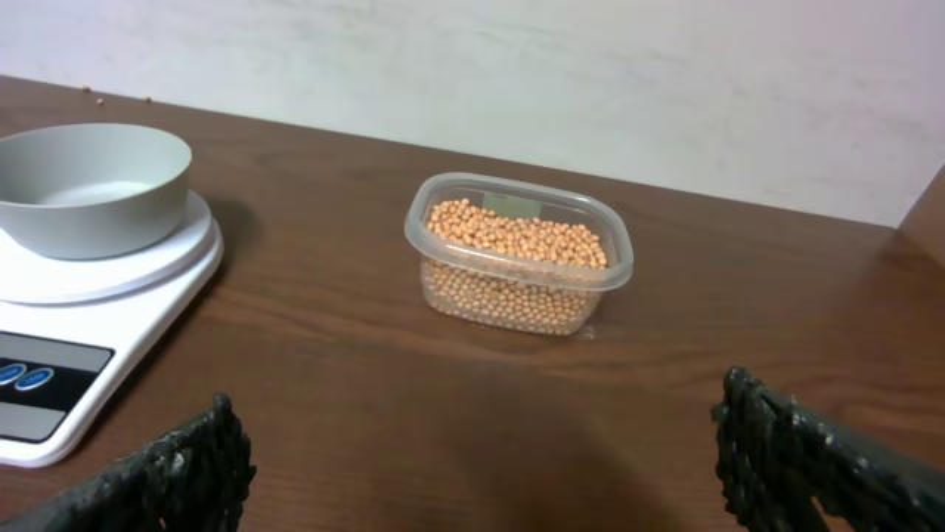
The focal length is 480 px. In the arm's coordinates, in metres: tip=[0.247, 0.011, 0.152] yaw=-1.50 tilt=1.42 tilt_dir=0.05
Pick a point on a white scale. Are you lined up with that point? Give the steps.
White scale: at (90, 311)
Going straight down, the gripper lands: below the image
Offset right in the image ≈ -0.207 m
Offset up in the image ≈ 0.157 m
Image right, in the arm's axes = (cos(yaw), sin(yaw)) = (cos(-1.50), sin(-1.50)) = (0.071, -0.997)
Image up, in the arm's axes = (-sin(yaw), cos(yaw)) = (0.997, 0.071)
Move = offset right × image right + offset up × image up = -0.207 × (0.071, -0.997) + 0.157 × (0.997, 0.071) = (0.142, 0.218) m
New position = tip + move = (0.247, 0.011) + (0.142, 0.218) = (0.389, 0.229) m
Distance to move = √(0.142² + 0.218²) = 0.260 m
Lined up (within 0.02 m)? 0.260 ≥ 0.02, so no
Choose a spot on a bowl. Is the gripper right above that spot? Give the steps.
Bowl: at (93, 176)
Going straight down, the gripper lands: below the image
Offset right in the image ≈ -0.263 m
Offset up in the image ≈ 0.261 m
Image right, in the arm's axes = (cos(yaw), sin(yaw)) = (cos(-1.50), sin(-1.50)) = (0.071, -0.997)
Image up, in the arm's axes = (-sin(yaw), cos(yaw)) = (0.997, 0.071)
Move = offset right × image right + offset up × image up = -0.263 × (0.071, -0.997) + 0.261 × (0.997, 0.071) = (0.242, 0.281) m
New position = tip + move = (0.247, 0.011) + (0.242, 0.281) = (0.489, 0.292) m
Distance to move = √(0.242² + 0.281²) = 0.371 m
Lined up (within 0.02 m)? 0.371 ≥ 0.02, so no
